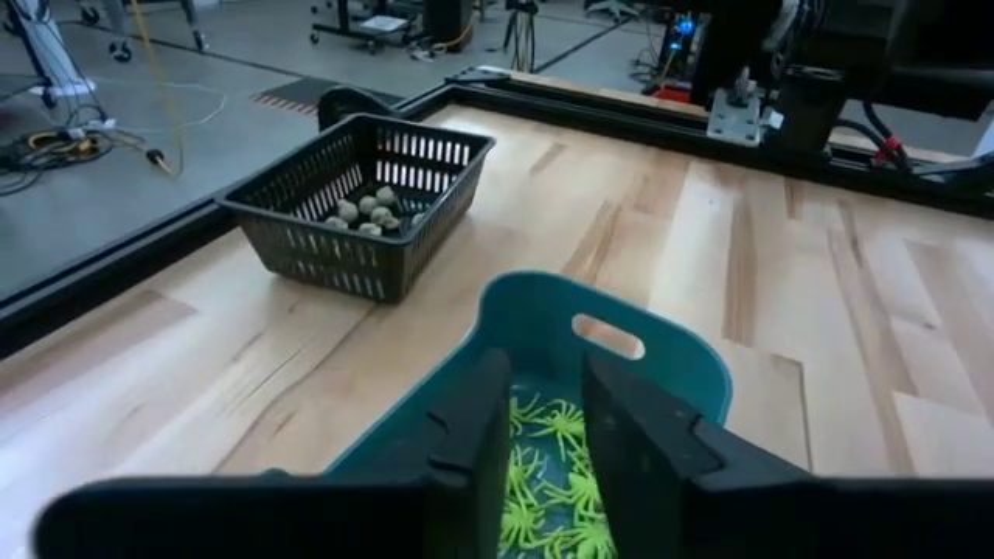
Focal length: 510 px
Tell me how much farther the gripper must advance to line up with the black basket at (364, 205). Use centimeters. The black basket at (364, 205) is 25.4 cm ahead.
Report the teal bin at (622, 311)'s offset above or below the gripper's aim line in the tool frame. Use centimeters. It's 2.6 cm down.
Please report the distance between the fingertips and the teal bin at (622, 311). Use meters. Approximately 0.107 m.
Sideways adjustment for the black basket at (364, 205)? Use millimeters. Should be 107 mm left.
